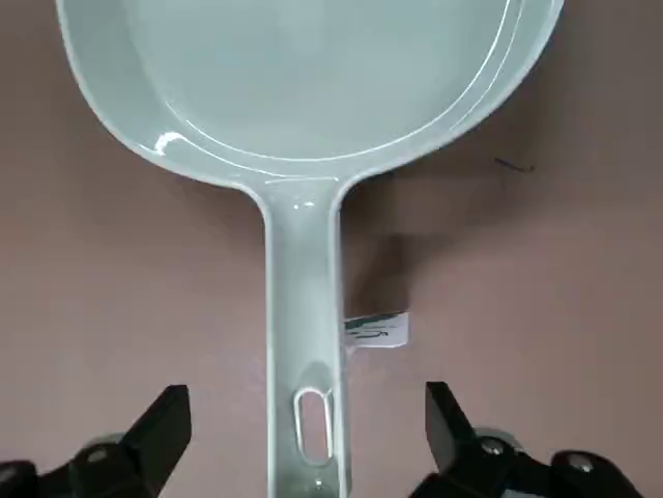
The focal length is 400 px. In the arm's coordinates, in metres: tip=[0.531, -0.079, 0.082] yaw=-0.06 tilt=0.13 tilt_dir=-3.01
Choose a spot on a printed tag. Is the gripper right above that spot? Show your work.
Printed tag: pixel (376, 331)
Spot straight below the gripper: (310, 391)
Gap right in the image ≈ 0.023 m
Gap up in the image ≈ -0.002 m
Image right, in the arm's axes = (cos(yaw), sin(yaw)) = (cos(-0.06), sin(-0.06)) = (0.998, -0.060)
Image up, in the arm's axes = (-sin(yaw), cos(yaw)) = (0.060, 0.998)
Move = gap right × image right + gap up × image up = 0.023 × (0.998, -0.060) + (-0.002) × (0.060, 0.998) = (0.023, -0.003) m
Target = tip + move = (0.531, -0.079) + (0.023, -0.003) = (0.554, -0.082) m
Length of the move = √(0.023² + (-0.003)²) = 0.023 m
Lined up (within 0.02 m)? 0.023 ≥ 0.02, so no
